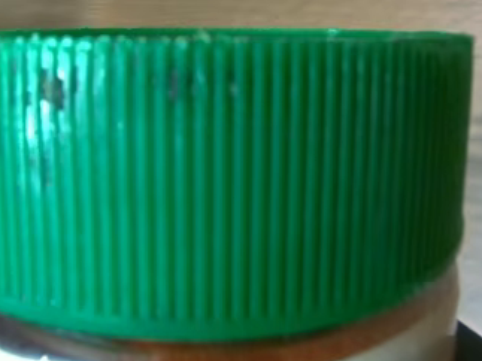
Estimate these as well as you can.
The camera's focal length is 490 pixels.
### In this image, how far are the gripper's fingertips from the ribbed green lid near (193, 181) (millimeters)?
Looks like 52mm.

